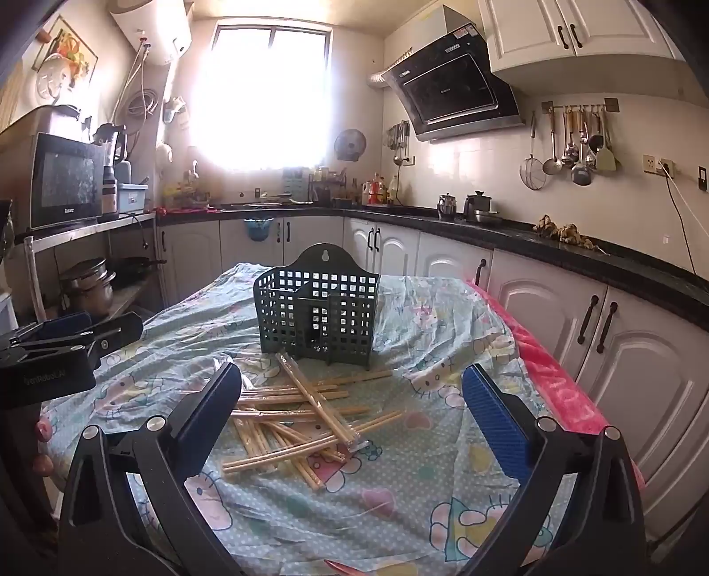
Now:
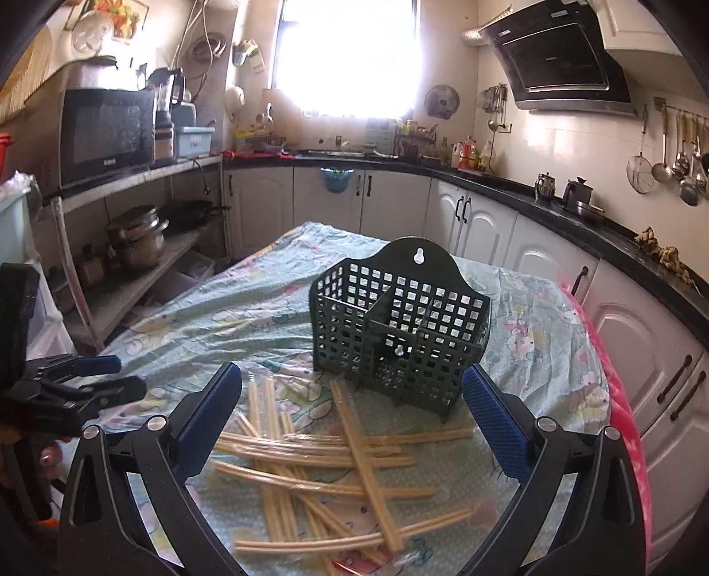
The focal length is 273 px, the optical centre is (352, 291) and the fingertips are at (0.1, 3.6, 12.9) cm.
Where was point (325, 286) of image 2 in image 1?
[263, 285]
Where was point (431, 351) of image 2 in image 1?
[345, 321]
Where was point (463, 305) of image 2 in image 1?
[362, 284]
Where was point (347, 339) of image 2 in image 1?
[283, 320]
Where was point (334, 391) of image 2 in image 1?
[279, 359]
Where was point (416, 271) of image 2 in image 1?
[325, 267]
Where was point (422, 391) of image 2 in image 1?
[344, 348]
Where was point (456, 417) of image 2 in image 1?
[375, 365]
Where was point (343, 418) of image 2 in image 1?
[290, 372]
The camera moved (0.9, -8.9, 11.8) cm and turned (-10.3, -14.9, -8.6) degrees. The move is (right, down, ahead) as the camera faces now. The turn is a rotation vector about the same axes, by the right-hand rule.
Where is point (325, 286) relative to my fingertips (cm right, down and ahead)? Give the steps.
In image 1: (263, 285)
Lens distortion: small
Without the rotation = (263, 285) rotated by (10.3, 14.9, 8.6) degrees = (341, 229)
Disparity in y = 229 - 286 = -57 px
Pixels from centre = 229 - 291 = -62 px
Depth = (focal length * move down - pixels from centre * move ahead) / disparity = (273 * (-8.9) - (-62) * 11.8) / (-57) = (-2429.7 - (-731.6)) / (-57) = -1698.1 / (-57) = 29.8 cm
Right of the camera = (x - centre x) * depth / focal length = (325 - 352) * 29.8 / 273 = -2.9 cm
Down from the camera = (y - centre y) * depth / focal length = (286 - 291) * 29.8 / 273 = -0.5 cm
From the fingertips = (right, down, depth) - fingertips = (-2.9, -0.5, 29.8) - (0.1, 3.6, 12.9) = (-3.0, -4.1, 16.9) cm
Between the fingers? no
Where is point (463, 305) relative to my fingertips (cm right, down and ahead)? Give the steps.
In image 1: (362, 284)
Lens distortion: small
Without the rotation = (362, 284) rotated by (10.3, 14.9, 8.6) degrees = (441, 240)
Disparity in y = 240 - 305 = -65 px
Pixels from centre = 240 - 291 = -51 px
Depth = (focal length * move down - pixels from centre * move ahead) / disparity = (273 * (-8.9) - (-51) * 11.8) / (-65) = (-2429.7 - (-601.8)) / (-65) = -1827.9 / (-65) = 28.1 cm
Right of the camera ≈ 12.3 cm
Down from the camera ≈ 1.6 cm
From the fingertips = (right, down, depth) - fingertips = (12.3, 1.6, 28.1) - (0.1, 3.6, 12.9) = (12.2, -2.0, 15.2) cm
Between the fingers? no
